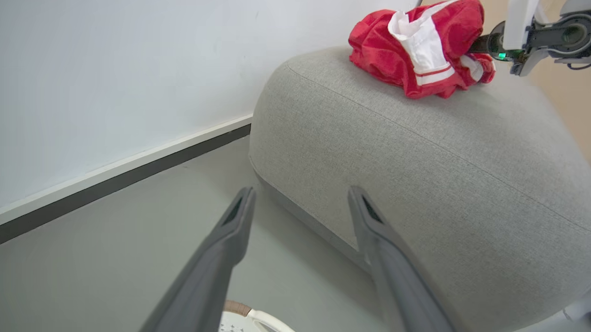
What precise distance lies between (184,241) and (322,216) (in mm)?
285

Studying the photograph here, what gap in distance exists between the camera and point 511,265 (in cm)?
25.8

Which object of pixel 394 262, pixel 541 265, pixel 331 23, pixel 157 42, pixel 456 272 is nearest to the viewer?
pixel 394 262

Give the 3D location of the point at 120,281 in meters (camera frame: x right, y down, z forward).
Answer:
(-0.304, 0.201, 0.380)

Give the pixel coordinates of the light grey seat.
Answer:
[418,151]

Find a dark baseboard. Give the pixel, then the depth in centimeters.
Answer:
[125,177], 50.8 centimeters

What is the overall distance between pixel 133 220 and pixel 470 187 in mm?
591

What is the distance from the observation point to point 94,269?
38.3 centimetres

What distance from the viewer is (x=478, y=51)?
1.042 ft

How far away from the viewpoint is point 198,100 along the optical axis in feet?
1.856

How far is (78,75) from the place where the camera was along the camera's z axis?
35.8cm

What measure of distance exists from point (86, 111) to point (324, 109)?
16.22 inches

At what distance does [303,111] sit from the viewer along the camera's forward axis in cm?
36.6

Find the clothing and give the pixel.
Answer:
(409,57)

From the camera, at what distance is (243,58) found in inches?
23.72

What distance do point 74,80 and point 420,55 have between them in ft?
1.698

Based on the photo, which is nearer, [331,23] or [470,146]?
[470,146]

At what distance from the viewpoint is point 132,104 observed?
44.9 cm

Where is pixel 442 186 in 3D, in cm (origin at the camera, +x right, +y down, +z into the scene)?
(18.5, 2.6, 28.4)

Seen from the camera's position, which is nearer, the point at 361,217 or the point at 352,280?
the point at 361,217
